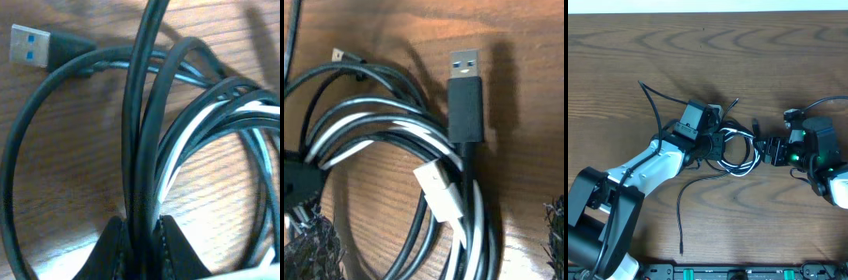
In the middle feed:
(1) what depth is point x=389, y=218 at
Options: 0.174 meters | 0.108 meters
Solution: 0.174 meters
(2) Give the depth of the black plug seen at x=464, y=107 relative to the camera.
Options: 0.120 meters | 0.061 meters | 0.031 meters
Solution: 0.120 meters
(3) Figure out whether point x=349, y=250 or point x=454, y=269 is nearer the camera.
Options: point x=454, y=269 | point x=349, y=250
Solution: point x=454, y=269
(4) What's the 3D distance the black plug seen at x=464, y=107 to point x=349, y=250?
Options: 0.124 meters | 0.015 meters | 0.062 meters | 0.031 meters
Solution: 0.124 meters
